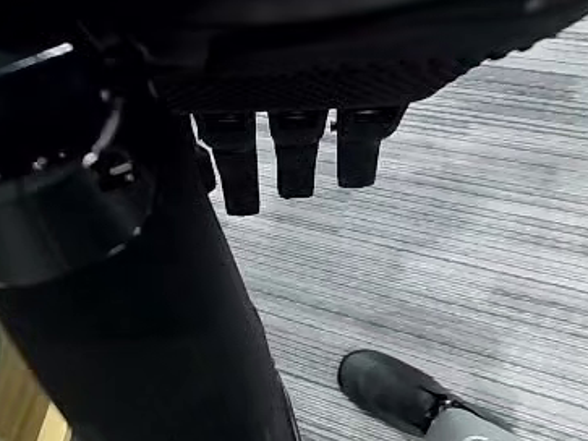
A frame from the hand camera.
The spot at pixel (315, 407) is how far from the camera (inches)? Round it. 23 in
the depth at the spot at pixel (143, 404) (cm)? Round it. 7 cm
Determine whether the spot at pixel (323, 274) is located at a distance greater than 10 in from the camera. yes
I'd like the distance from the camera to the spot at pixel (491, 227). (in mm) 614 mm
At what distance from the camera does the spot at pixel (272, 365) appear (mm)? 86 mm
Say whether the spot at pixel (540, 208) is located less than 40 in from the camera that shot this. yes
